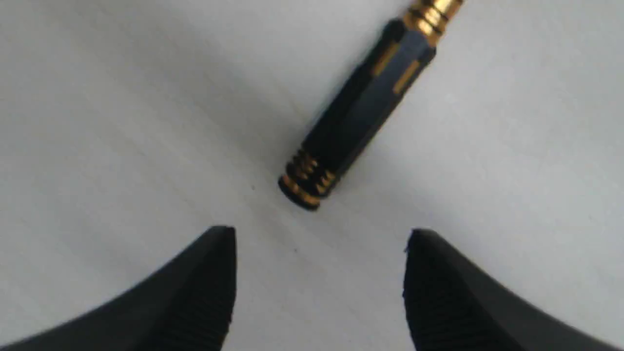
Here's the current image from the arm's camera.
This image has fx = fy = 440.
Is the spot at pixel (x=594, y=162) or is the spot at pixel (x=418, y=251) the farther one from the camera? the spot at pixel (x=594, y=162)
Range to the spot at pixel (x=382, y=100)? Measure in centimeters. 13.8 cm
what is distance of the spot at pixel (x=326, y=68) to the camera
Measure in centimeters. 15.0 cm
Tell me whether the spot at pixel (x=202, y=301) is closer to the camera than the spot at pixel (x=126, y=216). yes
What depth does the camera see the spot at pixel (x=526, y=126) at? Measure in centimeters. 15.4 cm
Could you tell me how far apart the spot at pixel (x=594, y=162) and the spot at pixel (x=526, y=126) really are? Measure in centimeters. 2.9 cm
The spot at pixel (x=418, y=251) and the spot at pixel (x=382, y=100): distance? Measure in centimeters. 5.2 cm
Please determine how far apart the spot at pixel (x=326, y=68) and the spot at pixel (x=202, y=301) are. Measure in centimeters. 9.0 cm
